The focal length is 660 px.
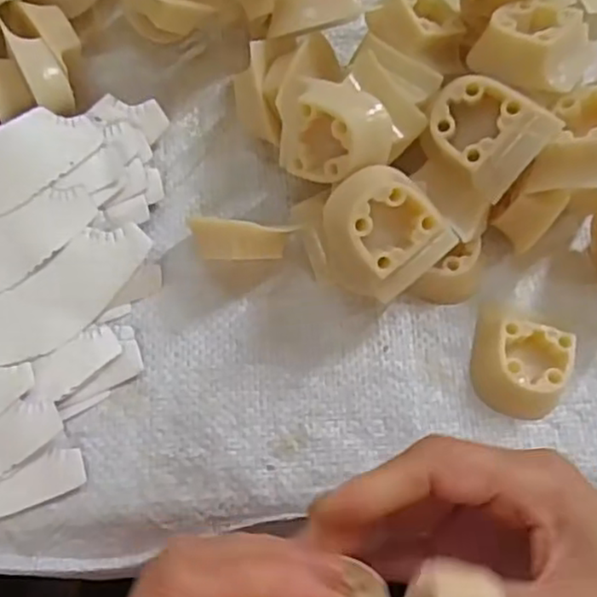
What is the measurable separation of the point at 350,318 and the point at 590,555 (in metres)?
0.13

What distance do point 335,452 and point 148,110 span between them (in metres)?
0.17

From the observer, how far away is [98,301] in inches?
10.69

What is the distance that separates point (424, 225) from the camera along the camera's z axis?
0.25 meters

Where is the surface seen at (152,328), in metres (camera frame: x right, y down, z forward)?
(-0.063, 0.013, 0.282)

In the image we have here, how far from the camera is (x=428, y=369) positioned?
11.30 inches

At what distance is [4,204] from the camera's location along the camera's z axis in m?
0.26

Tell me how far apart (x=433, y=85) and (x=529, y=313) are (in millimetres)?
105

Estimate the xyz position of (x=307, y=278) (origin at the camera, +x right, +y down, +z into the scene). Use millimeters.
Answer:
(3, -9, 295)

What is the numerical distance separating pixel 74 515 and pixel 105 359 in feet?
0.21

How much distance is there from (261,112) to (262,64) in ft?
0.07

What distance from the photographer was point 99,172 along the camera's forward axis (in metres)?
0.28

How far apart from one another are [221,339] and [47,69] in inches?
5.33

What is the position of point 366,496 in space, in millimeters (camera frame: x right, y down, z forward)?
(20, 60, 200)

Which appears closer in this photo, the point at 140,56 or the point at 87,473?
the point at 87,473

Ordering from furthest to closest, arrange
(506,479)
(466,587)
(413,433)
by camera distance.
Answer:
(413,433), (506,479), (466,587)

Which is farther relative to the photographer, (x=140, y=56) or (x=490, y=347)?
(x=140, y=56)

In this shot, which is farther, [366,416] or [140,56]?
[140,56]

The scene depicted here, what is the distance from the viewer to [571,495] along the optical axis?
0.19 m

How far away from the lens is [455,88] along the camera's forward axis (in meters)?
0.27

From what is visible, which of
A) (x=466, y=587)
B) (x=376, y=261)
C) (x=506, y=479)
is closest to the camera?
(x=466, y=587)

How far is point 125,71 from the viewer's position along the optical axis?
1.064 ft

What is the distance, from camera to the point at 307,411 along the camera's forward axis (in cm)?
27.6
